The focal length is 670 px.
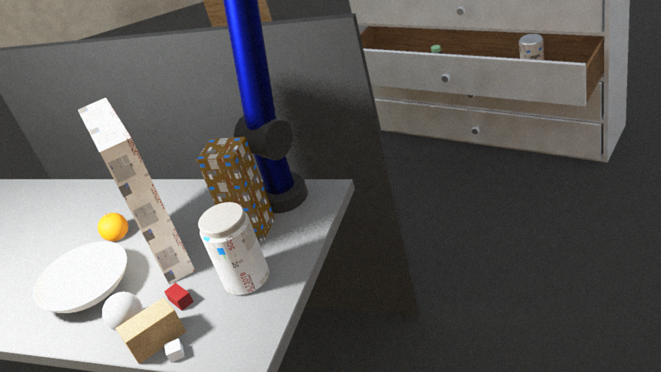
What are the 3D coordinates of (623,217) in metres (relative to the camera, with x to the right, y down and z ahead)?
(0.886, 0.095, 2.029)

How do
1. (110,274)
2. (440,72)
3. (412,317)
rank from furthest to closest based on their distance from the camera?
1. (440,72)
2. (412,317)
3. (110,274)

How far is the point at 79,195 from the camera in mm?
1612

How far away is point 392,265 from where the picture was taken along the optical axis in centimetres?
181.1

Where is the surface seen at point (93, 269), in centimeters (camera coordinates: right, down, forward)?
(-47.8, 16.7, 135.3)

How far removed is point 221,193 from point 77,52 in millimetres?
681

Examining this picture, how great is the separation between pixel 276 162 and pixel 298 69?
282 millimetres

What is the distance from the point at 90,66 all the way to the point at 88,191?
31.9 centimetres

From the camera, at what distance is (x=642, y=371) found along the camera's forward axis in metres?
1.609

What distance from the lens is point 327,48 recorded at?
4.741 ft

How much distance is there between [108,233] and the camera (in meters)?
1.391

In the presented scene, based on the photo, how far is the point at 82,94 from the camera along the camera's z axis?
1750mm

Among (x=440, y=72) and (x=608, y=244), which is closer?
(x=608, y=244)

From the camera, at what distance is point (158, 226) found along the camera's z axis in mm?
1206

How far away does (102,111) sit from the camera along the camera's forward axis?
121.2 cm

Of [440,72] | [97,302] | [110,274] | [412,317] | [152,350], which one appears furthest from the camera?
[440,72]

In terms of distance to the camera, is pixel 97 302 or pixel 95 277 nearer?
pixel 97 302

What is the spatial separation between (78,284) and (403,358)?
2.892 ft

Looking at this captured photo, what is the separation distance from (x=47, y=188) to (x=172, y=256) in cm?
60.6

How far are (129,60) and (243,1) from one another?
57.3cm

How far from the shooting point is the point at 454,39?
2.353 meters

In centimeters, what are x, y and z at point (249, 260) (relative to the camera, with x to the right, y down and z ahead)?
(-14.0, 12.8, 116.2)
